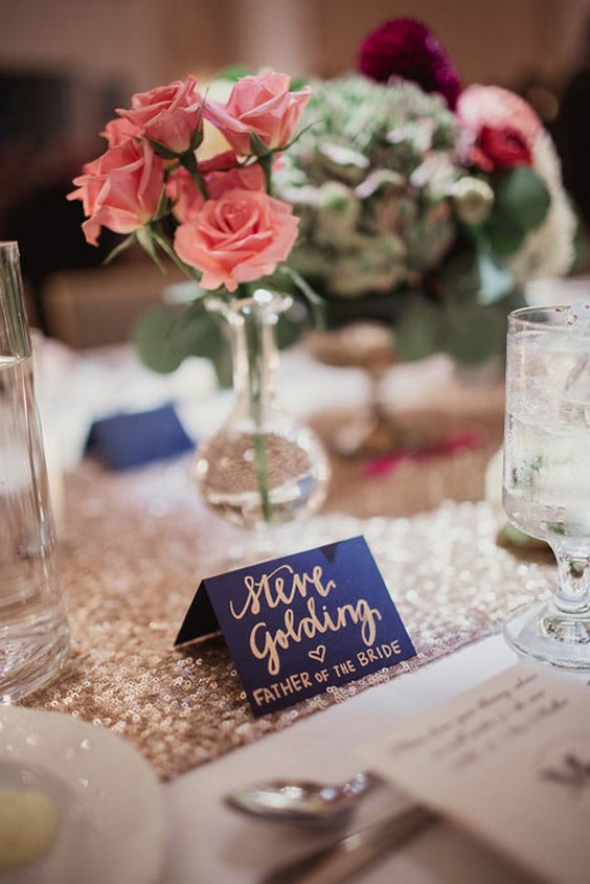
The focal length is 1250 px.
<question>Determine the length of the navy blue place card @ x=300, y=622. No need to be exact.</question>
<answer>approx. 4 inches</answer>
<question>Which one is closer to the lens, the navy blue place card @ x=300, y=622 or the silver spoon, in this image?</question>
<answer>the silver spoon</answer>
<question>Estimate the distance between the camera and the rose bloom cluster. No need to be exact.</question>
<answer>approx. 24 inches</answer>
